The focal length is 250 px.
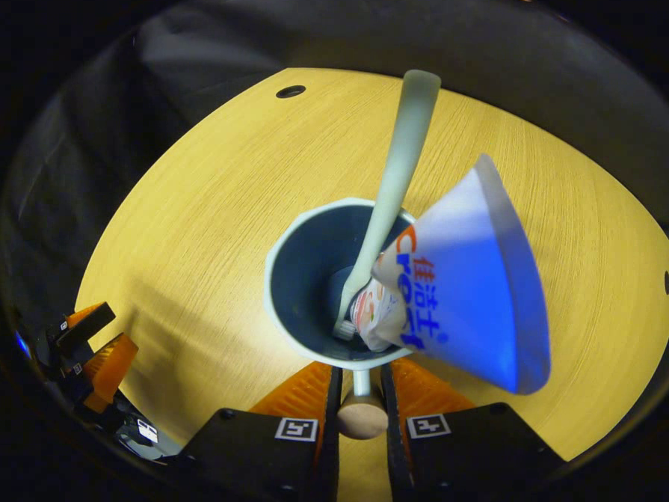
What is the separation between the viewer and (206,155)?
273 millimetres

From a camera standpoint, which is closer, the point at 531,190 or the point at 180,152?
the point at 531,190

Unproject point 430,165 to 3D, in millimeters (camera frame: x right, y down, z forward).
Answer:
(97, -101, 221)

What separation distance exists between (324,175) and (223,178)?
0.12 metres

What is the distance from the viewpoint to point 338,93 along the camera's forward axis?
0.29 meters

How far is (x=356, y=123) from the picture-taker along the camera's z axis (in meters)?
0.25

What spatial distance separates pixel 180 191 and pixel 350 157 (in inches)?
8.65

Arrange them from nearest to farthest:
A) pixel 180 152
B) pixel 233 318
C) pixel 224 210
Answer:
pixel 233 318 < pixel 224 210 < pixel 180 152

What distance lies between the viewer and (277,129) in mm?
269

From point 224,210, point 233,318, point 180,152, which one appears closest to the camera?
point 233,318

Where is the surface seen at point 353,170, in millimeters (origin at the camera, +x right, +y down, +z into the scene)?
(18, -91, 228)

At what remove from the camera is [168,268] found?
221mm

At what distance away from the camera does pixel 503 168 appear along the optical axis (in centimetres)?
21.0

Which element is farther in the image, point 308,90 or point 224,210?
point 308,90

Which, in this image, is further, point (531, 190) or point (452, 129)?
point (452, 129)

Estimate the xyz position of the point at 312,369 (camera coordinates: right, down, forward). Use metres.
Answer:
(-0.013, 0.069, 0.110)

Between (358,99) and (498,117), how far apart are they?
8.61 inches

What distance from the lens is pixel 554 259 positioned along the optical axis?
16.4 centimetres

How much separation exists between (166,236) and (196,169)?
4.25 inches

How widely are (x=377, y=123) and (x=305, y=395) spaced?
1.002 feet

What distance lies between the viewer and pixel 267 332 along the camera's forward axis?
185mm

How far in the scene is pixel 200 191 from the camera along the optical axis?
25.1cm
